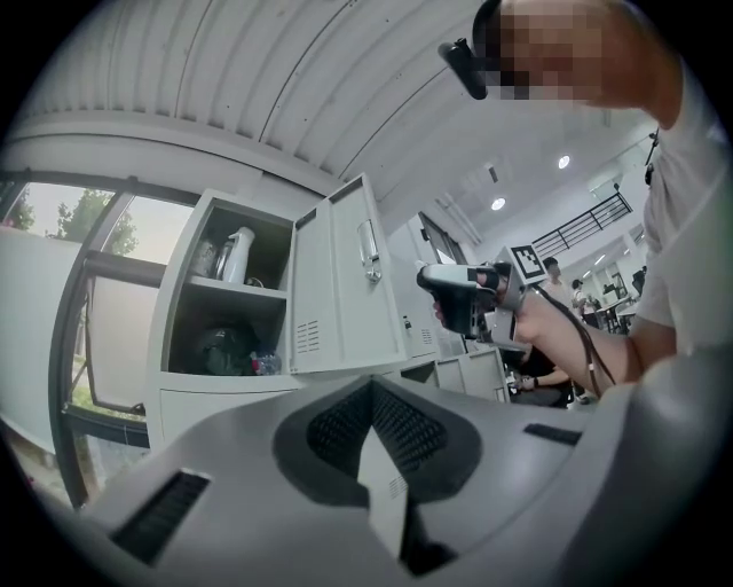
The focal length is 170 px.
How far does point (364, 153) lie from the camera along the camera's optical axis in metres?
1.161

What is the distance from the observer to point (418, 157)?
4.028ft

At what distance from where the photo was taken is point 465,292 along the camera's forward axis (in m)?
0.240

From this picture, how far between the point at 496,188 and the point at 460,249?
2.286 metres

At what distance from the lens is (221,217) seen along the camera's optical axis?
36.9 cm

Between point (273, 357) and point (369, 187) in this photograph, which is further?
point (273, 357)

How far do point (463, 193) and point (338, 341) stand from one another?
5314 millimetres

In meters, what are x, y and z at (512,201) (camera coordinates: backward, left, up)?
(-4.099, -4.528, 2.926)

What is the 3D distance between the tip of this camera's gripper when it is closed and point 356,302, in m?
0.184

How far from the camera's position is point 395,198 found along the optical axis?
149.4cm

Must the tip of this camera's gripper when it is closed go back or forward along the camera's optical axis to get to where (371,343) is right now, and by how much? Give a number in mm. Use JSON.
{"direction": "forward", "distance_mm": 143}

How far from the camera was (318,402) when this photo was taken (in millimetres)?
67

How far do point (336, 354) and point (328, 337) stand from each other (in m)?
0.036

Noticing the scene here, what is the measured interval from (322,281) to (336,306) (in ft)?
0.230

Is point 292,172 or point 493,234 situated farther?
point 493,234

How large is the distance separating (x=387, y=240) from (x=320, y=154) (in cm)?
99.7

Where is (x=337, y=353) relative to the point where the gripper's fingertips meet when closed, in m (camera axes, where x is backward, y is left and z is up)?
(-0.165, 0.059, -0.045)

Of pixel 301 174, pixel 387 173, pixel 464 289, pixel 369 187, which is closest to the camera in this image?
pixel 464 289

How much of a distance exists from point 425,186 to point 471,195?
13.415ft

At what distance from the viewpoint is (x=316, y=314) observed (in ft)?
1.082

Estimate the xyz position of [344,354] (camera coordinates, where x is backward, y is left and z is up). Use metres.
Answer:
(-0.275, 0.040, -0.100)

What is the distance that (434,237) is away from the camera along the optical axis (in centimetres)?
423.7

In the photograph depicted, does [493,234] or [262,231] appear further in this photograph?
[493,234]

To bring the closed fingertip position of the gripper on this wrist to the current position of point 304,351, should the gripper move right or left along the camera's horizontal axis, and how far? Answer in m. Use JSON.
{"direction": "left", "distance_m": 0.139}

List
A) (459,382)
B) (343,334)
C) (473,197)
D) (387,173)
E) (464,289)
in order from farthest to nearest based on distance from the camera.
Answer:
1. (473,197)
2. (387,173)
3. (459,382)
4. (343,334)
5. (464,289)

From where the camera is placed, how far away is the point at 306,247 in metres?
0.417

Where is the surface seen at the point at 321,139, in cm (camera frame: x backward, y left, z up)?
(-100.4, 34.9, 115.1)
